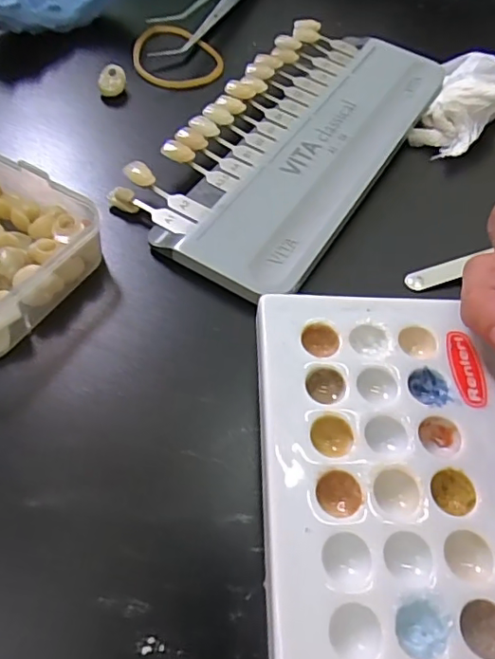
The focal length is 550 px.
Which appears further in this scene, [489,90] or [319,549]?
[489,90]

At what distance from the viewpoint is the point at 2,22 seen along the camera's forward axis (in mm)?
221

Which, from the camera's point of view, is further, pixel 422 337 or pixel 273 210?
pixel 273 210

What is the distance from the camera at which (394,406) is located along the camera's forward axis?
0.14 m

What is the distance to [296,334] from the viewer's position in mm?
147

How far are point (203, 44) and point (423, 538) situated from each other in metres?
0.22

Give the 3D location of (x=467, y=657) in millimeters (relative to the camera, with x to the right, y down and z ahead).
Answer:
(43, 64, 107)

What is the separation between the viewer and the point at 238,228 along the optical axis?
0.569ft

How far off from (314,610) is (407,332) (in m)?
0.07

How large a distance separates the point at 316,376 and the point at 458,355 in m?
0.04

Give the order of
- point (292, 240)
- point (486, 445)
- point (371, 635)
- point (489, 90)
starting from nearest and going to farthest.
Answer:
point (371, 635)
point (486, 445)
point (292, 240)
point (489, 90)

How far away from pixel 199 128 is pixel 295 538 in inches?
5.61

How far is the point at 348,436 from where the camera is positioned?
133mm

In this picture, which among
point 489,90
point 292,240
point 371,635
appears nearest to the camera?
point 371,635

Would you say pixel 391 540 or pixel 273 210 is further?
pixel 273 210

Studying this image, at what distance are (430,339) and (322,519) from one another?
0.06 m

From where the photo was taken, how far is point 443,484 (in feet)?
0.43

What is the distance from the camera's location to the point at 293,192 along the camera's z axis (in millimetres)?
185

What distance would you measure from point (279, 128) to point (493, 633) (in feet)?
0.56

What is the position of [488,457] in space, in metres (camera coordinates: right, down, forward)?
(0.058, 0.031, 0.130)

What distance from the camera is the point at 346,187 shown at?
7.36 inches

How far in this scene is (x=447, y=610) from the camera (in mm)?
111

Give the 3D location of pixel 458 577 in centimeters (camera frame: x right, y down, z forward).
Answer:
(4.4, 5.2, 11.5)
